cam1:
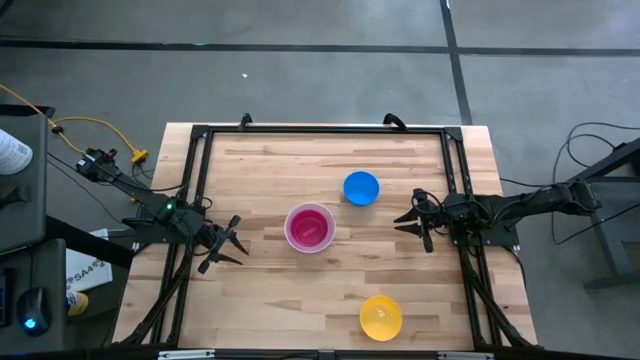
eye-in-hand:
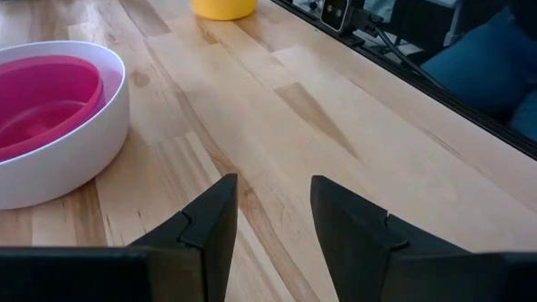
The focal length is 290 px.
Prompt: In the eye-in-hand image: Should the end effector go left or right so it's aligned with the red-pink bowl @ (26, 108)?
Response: left

